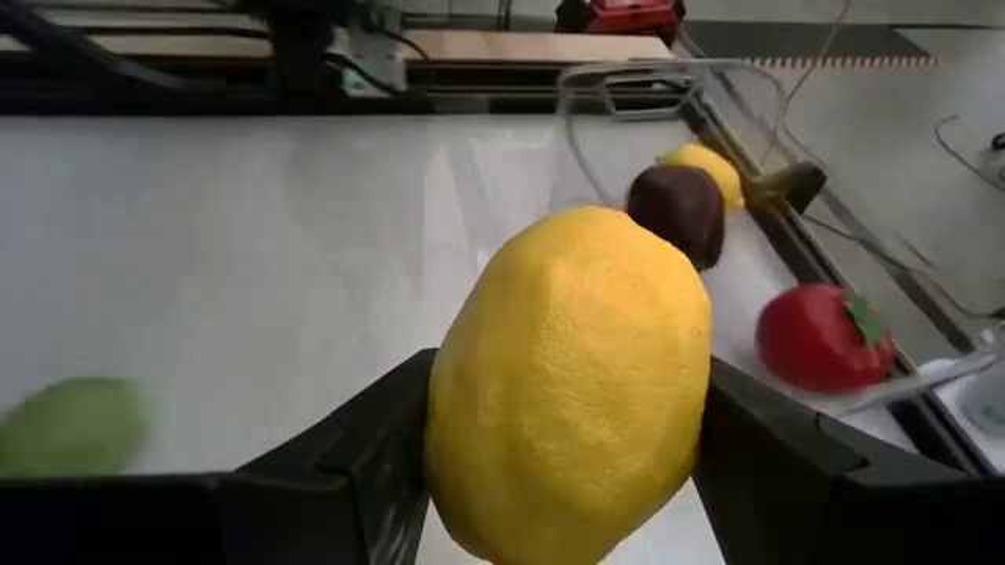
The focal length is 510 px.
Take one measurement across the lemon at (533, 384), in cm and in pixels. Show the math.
True span ≈ 4.5 cm
Edges: (432, 376), (703, 399)
Span in the image = √((703 - 432)² + (399 - 376)²) = 272 px
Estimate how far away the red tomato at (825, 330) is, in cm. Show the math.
True span ≈ 5.8 cm
Edges: (825, 284), (825, 393)
Span in the image = 393 - 284 = 109 px
Distance from the camera = focal length · true span / span in the image = 510 · 5.8 / 109 = 27.1 cm
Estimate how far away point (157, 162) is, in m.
0.379
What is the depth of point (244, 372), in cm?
27.9
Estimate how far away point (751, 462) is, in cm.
7.7
